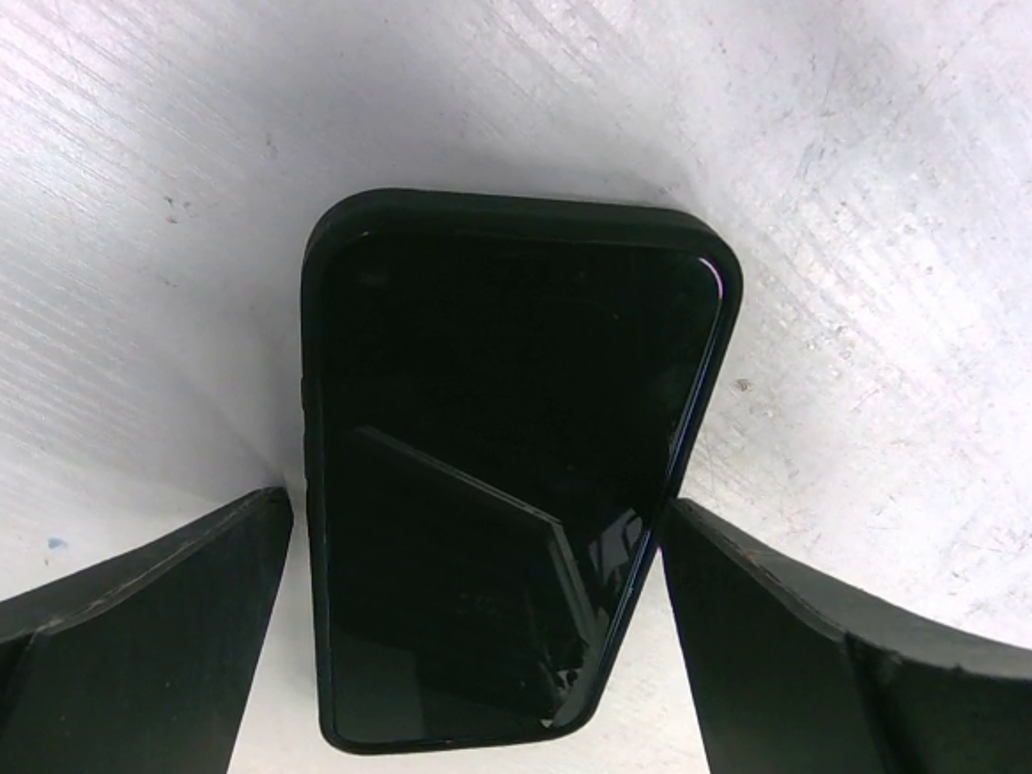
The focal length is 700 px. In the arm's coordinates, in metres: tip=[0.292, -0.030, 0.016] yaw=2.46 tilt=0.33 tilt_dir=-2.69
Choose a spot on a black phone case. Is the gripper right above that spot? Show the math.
Black phone case: at (508, 475)
Where the gripper would land: (472, 509)
Gap right in the picture ~ 0.007 m
Gap up in the picture ~ 0.012 m
Picture right, in the arm's axes = (cos(yaw), sin(yaw)) = (cos(2.46), sin(2.46)) = (-0.777, 0.630)
Picture up, in the arm's axes = (-sin(yaw), cos(yaw)) = (-0.630, -0.777)
Move = gap right * picture right + gap up * picture up = 0.007 * (-0.777, 0.630) + 0.012 * (-0.630, -0.777) = (-0.013, -0.005) m
New position = tip + move = (0.292, -0.030) + (-0.013, -0.005) = (0.279, -0.035) m
Length of the move = sqrt((-0.013)**2 + (-0.005)**2) = 0.014 m
Lined up (within 0.02 m)? 0.014 < 0.02, so yes
